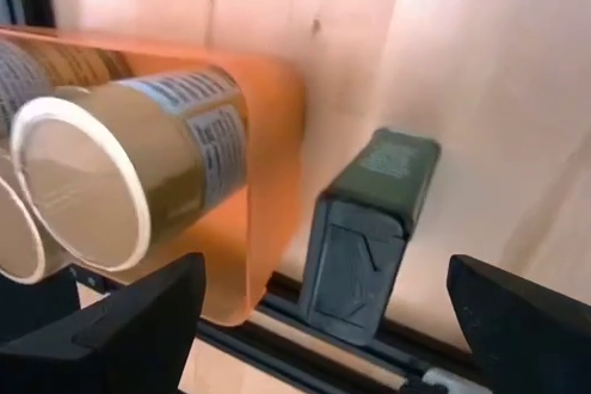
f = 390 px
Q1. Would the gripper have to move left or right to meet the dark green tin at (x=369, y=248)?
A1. I'd say right.

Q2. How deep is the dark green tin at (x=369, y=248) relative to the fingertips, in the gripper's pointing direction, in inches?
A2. Close to 0.6 inches.

